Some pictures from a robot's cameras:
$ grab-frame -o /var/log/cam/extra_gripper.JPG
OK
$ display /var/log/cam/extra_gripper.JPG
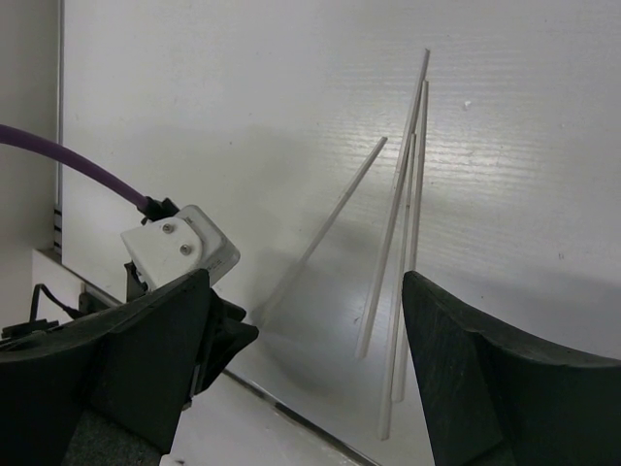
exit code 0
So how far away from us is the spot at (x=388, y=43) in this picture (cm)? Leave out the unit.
27.1
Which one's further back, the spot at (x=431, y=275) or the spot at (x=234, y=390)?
spot at (x=234, y=390)
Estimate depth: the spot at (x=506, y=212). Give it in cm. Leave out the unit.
23.4
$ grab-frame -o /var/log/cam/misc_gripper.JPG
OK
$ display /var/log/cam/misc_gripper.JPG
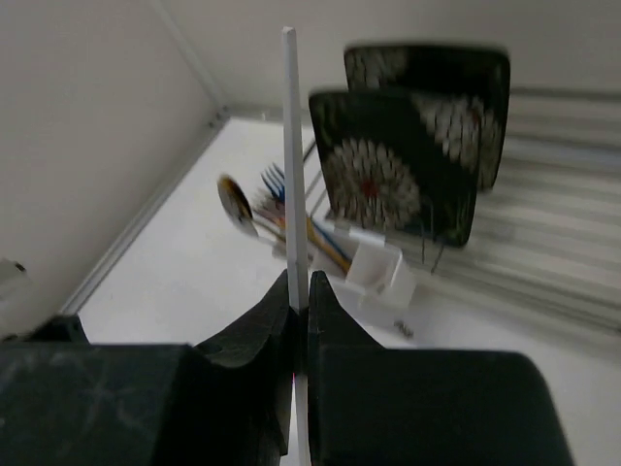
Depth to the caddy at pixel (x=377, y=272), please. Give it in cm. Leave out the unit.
40.9
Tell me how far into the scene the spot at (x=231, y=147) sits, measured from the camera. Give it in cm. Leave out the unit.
81.5
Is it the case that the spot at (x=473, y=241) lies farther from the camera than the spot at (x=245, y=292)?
no
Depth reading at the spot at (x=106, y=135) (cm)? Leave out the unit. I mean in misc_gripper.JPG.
74.1
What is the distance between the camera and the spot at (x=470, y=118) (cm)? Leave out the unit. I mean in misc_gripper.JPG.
34.8
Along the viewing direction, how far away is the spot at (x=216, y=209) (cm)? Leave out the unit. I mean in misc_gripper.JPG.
72.0
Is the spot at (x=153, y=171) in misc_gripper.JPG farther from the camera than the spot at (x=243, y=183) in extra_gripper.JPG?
yes
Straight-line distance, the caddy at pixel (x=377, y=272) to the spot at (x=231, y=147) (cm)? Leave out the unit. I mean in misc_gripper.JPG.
52.6
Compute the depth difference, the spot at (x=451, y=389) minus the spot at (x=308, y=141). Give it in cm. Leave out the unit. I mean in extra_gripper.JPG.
-22.4
